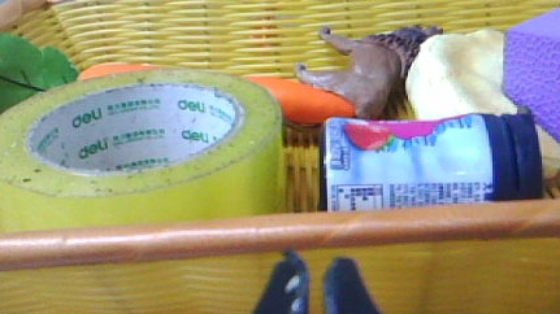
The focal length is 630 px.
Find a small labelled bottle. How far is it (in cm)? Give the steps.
Position in the image: (477, 157)
Edge pixels: (320, 165), (540, 157)
Span in the image = sqrt((540 - 320)^2 + (165 - 157)^2) = 220 px
Physical span ≈ 8.1 cm
Distance = focal length * physical span / span in the image = 630 * 8.1 / 220 = 23.2 cm
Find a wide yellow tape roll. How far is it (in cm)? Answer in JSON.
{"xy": [153, 145], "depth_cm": 29.9}
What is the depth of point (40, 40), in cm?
38.4
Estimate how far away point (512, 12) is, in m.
0.40
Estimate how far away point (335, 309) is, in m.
0.09
